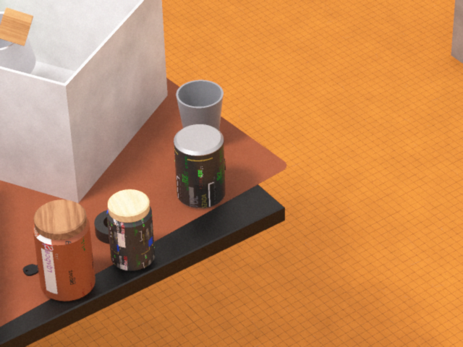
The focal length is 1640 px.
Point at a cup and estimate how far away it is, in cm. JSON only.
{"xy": [200, 103], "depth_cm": 259.0}
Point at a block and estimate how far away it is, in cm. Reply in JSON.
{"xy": [15, 26], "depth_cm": 252.4}
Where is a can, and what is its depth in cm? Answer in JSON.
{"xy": [200, 166], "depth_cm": 241.6}
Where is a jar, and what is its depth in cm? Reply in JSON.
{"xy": [64, 250], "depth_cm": 225.5}
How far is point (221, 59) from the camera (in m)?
3.823
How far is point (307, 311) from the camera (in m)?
3.162
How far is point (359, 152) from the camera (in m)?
3.539
